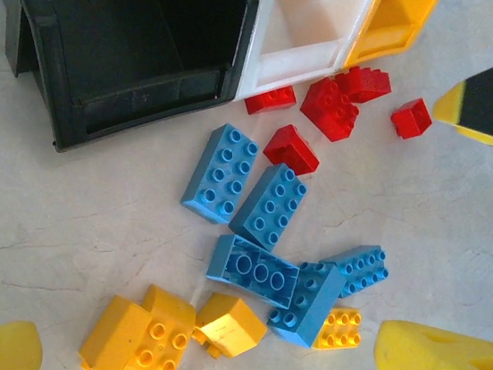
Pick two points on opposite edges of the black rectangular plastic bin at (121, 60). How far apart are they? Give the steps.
Actual size: about 13.0 cm
Edge pixels: (13, 71), (241, 71)
Size in the image = 241 - 13 = 228 px
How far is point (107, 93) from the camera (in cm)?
17.7
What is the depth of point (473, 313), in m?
0.436
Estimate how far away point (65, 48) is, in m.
0.210
